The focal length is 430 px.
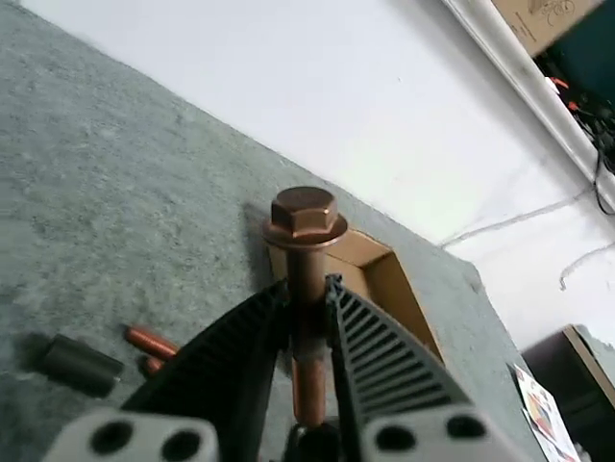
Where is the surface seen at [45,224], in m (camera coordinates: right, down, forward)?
(-0.147, -0.003, 0.244)

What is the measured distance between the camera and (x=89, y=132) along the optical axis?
32.1 centimetres

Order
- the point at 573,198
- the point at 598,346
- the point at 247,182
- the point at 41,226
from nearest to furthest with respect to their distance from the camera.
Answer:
1. the point at 41,226
2. the point at 247,182
3. the point at 573,198
4. the point at 598,346

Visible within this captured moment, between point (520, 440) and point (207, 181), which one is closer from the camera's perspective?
point (207, 181)

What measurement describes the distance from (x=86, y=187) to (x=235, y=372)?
23.6 cm

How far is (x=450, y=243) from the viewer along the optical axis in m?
0.74

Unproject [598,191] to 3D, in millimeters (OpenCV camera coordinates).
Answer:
(435, -59, 649)

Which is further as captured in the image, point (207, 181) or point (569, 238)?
point (569, 238)

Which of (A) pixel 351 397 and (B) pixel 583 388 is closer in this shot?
(A) pixel 351 397

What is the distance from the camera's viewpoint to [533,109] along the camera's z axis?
1.738 ft

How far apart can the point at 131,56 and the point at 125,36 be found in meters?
0.02

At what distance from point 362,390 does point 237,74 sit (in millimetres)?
417

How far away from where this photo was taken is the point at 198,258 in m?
0.31

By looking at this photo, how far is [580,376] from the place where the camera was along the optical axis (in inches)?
44.29

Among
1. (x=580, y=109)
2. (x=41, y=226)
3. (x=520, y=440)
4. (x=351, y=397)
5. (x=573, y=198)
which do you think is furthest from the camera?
(x=573, y=198)

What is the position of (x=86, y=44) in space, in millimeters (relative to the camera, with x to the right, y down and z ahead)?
(-201, -169, 395)

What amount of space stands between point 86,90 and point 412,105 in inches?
13.88

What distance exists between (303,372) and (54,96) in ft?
1.00

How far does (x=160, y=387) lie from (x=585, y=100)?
2.164ft

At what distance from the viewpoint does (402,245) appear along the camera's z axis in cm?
62.8

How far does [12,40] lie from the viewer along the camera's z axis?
1.079 ft

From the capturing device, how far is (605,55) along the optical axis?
2.143 feet

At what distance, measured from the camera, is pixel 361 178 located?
1.948 ft
